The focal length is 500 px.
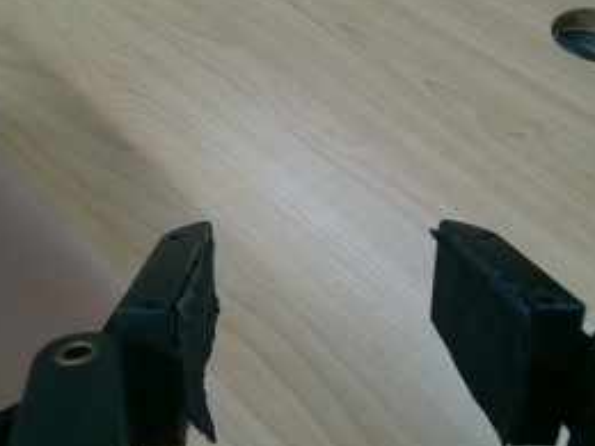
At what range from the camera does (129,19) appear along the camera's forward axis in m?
0.345

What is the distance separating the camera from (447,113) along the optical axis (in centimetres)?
28.2

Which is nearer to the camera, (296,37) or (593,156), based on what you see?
(593,156)

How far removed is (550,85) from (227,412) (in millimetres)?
248

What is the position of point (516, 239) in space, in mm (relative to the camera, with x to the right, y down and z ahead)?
(104, 8, 240)

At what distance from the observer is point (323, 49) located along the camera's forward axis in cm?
31.6

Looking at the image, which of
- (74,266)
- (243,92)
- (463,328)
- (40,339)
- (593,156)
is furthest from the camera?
(243,92)

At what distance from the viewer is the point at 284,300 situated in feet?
0.759

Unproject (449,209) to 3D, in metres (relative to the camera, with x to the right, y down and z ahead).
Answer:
(0.076, -0.007, 0.251)

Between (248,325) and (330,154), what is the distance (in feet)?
0.342

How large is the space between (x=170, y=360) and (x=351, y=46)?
28.1cm

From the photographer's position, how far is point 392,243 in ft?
0.797

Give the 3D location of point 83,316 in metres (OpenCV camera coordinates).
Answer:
(-0.096, 0.042, 0.219)

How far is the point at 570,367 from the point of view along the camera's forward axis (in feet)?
0.239

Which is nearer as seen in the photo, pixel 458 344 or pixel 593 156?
pixel 458 344

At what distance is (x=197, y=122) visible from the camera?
292mm

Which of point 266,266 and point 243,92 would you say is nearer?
point 266,266

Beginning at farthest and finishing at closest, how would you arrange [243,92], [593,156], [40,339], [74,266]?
1. [243,92]
2. [593,156]
3. [74,266]
4. [40,339]

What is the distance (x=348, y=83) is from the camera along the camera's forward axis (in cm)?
29.9

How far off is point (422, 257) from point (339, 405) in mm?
79

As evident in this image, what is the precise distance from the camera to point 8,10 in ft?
1.185

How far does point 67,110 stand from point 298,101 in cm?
14.4

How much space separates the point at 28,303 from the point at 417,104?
222 millimetres
